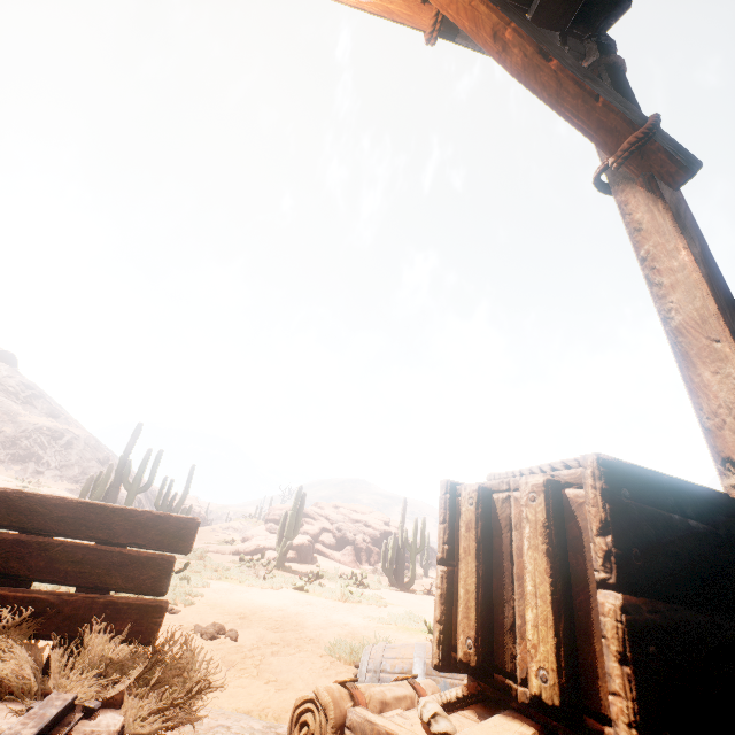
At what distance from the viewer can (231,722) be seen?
85.7 inches

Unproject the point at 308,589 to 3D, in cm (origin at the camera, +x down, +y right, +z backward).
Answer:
(647, -172, -1070)

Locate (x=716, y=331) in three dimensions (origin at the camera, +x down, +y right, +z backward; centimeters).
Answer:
(-16, 155, -163)

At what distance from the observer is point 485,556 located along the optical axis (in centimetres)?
113

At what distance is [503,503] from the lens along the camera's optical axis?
1.16 meters

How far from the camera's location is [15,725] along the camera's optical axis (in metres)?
1.20

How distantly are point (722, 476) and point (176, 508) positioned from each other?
20295 millimetres

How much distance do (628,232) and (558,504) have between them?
1.95m

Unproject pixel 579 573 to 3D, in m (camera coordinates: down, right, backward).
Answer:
(0.49, 0.51, -0.88)

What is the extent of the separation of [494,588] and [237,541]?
3032 cm

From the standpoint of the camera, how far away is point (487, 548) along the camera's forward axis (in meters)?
1.14

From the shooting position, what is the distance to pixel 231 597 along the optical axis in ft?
25.8

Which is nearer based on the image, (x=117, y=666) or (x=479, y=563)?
(x=479, y=563)

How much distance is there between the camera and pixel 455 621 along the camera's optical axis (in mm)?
1198

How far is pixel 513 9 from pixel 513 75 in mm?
375

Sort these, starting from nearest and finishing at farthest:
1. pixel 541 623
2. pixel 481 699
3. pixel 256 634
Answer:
pixel 541 623, pixel 481 699, pixel 256 634

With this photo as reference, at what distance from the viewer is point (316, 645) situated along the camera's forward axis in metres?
5.14

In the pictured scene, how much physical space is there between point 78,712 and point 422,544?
16.9 meters

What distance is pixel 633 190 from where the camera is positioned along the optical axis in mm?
2154

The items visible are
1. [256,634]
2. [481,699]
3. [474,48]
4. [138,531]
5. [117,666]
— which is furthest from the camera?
[256,634]

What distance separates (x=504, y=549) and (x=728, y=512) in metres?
0.61

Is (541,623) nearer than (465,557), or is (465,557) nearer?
(541,623)
